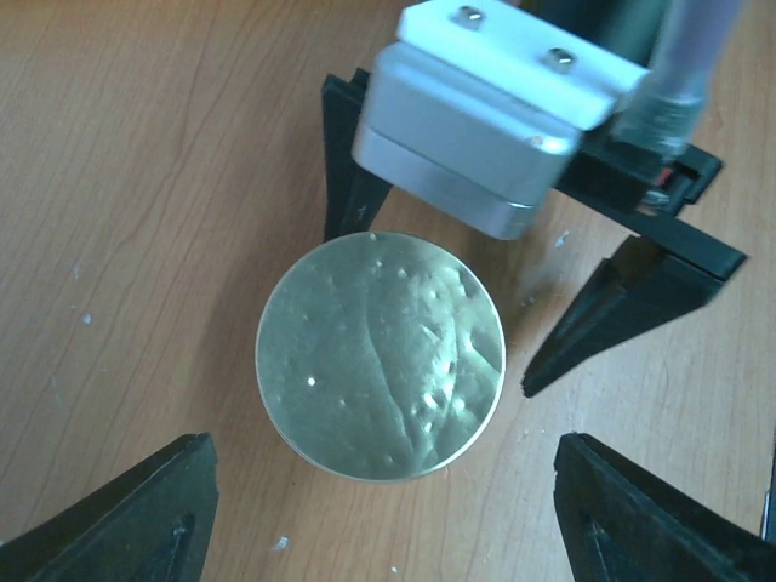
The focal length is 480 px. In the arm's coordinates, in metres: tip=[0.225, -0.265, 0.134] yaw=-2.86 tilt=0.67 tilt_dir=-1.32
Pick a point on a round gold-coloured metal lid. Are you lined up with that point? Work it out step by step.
Round gold-coloured metal lid: at (381, 354)
Spot straight below the gripper: (382, 444)
Offset right in the picture ≈ 0.000 m
Offset up in the picture ≈ 0.028 m
Picture right, in the arm's axes = (cos(yaw), sin(yaw)) = (cos(-2.86), sin(-2.86)) = (-0.961, -0.278)
Picture up, in the arm's axes = (-sin(yaw), cos(yaw)) = (0.278, -0.961)
Move = offset right × picture right + offset up × picture up = 0.000 × (-0.961, -0.278) + 0.028 × (0.278, -0.961) = (0.008, -0.027) m
Goal = tip + move = (0.225, -0.265) + (0.008, -0.027) = (0.233, -0.292) m
Distance to move = √(0.008² + (-0.027)²) = 0.028 m
Lined up (within 0.02 m)? 0.028 ≥ 0.02, so no
